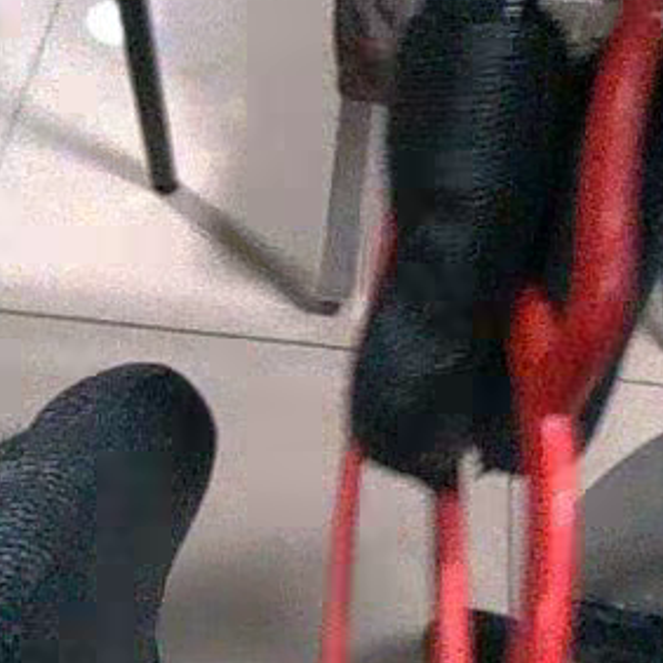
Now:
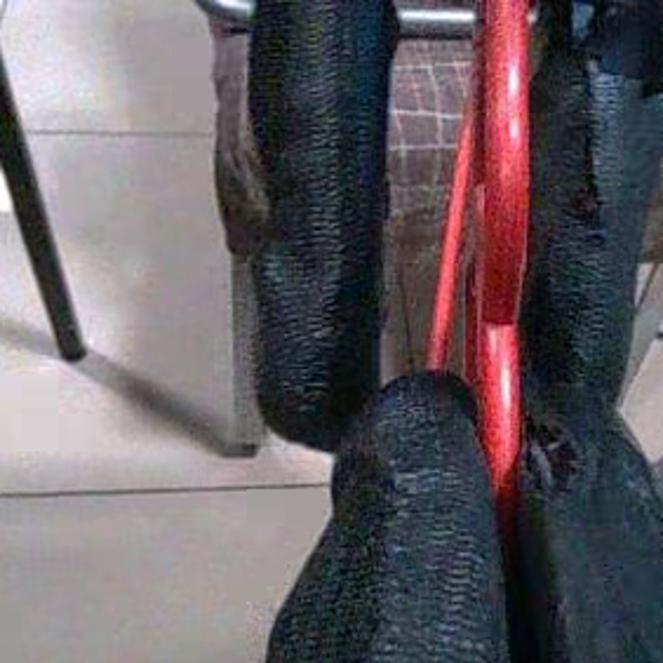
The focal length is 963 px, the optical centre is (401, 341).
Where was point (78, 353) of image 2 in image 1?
[170, 187]
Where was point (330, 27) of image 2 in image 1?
moved
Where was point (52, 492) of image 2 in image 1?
[131, 324]
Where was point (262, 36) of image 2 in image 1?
moved
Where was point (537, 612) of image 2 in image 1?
on the gripper
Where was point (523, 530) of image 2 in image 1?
on the gripper
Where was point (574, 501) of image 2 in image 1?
on the gripper
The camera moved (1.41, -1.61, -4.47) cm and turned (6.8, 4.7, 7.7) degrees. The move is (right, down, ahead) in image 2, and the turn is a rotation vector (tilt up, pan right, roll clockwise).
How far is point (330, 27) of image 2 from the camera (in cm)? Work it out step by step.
Same point in image 1: it moved, so can't triangulate
Estimated depth: about 12.5 cm
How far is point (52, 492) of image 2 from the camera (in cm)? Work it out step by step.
Same point in image 1: (131, 324)
Lens distortion: small
Corrected for the turn = (131, 324) rotated by (-6.8, -4.7, -7.7) degrees = (49, 483)
Parallax in y = 483 - 492 = -9 px, too small to triangulate
Estimated depth: about 91.8 cm
